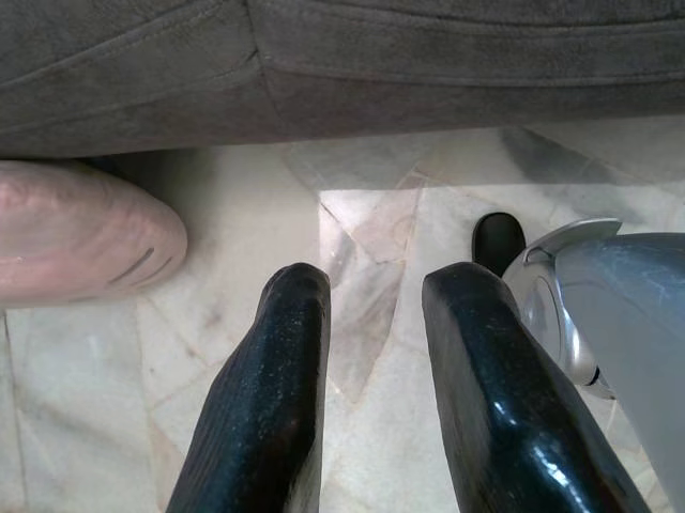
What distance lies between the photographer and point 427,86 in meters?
0.249

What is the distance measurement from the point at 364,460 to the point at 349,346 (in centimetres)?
18.3

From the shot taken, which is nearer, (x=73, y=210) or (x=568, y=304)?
(x=568, y=304)

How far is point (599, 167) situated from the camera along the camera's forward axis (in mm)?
580

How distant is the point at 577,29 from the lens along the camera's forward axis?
208 mm

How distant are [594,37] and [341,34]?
12.5 cm

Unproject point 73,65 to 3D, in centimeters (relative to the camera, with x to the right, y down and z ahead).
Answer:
(-15.7, -11.1, 24.8)

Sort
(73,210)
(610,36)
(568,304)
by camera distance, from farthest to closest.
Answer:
(73,210) → (568,304) → (610,36)

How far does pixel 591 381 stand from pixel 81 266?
49.7 cm

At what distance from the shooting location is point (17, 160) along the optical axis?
38.7 cm

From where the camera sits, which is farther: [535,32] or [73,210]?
[73,210]

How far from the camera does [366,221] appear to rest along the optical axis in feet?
2.111

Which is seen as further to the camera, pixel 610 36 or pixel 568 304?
pixel 568 304

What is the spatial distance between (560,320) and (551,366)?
0.766 feet

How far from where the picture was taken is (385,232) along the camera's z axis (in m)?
0.640

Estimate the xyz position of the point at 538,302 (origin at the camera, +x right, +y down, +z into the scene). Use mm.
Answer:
(133, 32, 297)

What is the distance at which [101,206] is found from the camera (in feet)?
1.509

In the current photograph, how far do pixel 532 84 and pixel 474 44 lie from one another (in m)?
0.049

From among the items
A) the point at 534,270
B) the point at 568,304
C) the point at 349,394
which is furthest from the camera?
the point at 349,394

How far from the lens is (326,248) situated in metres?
0.659

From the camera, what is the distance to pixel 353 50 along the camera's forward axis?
9.00 inches

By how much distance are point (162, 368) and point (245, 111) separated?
22.75 inches

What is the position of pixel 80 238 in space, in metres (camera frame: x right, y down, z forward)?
(-0.276, -0.018, 0.449)
